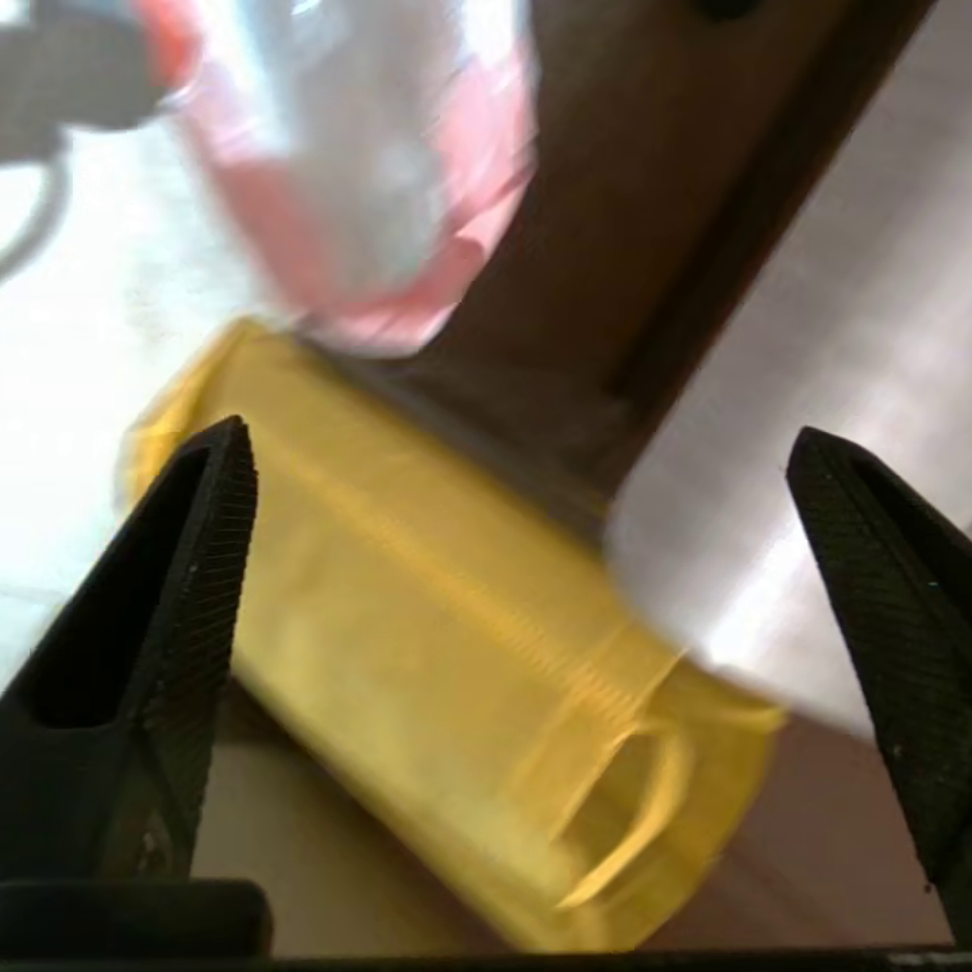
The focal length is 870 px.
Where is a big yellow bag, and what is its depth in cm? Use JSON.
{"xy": [435, 635], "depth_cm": 37.1}
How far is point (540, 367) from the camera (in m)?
0.74
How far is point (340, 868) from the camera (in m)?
0.53
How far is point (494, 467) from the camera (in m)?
0.43
